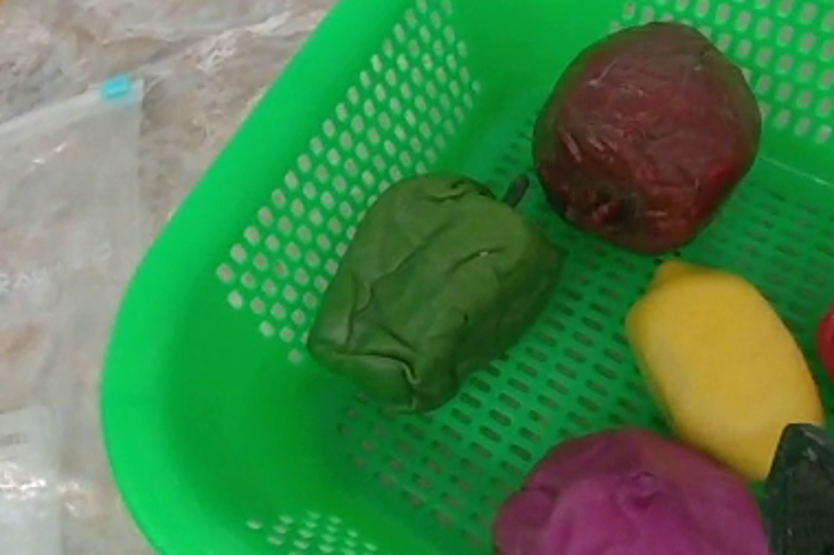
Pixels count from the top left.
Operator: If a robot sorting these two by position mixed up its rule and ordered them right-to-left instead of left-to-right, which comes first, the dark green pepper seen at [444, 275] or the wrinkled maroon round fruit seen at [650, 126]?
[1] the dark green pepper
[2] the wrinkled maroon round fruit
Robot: 2
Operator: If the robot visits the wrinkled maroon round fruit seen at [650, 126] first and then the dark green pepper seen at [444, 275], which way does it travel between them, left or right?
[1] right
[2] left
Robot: 2
